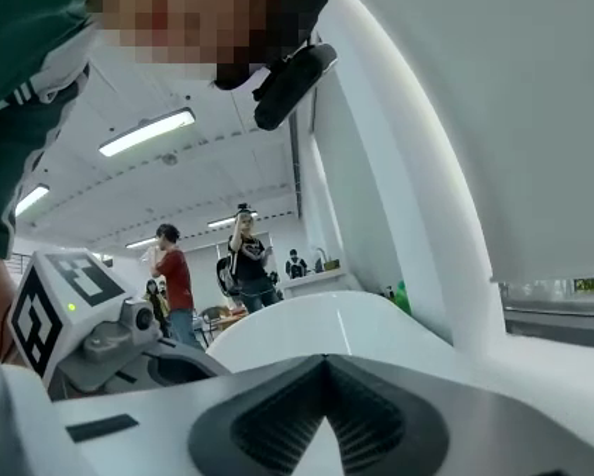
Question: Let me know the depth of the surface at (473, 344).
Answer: 38.9 cm.

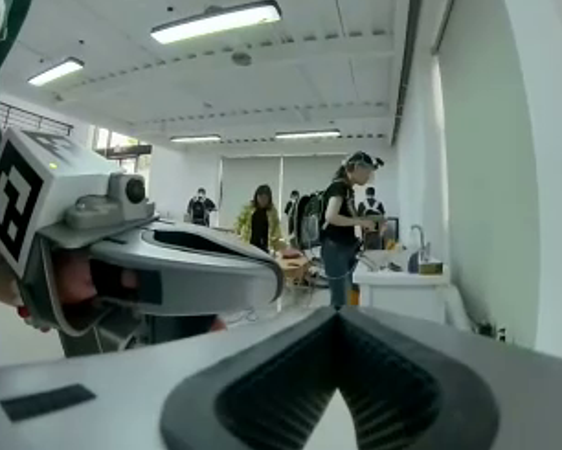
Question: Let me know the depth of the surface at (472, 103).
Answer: 114.7 cm.

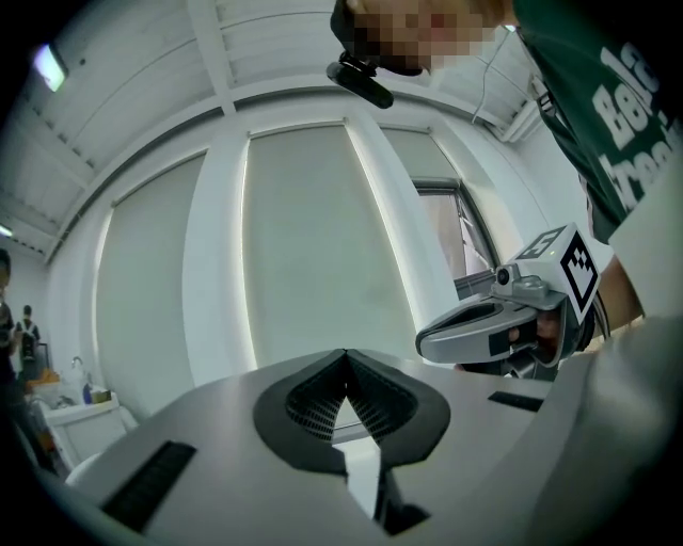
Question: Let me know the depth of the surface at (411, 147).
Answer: 100.6 cm.

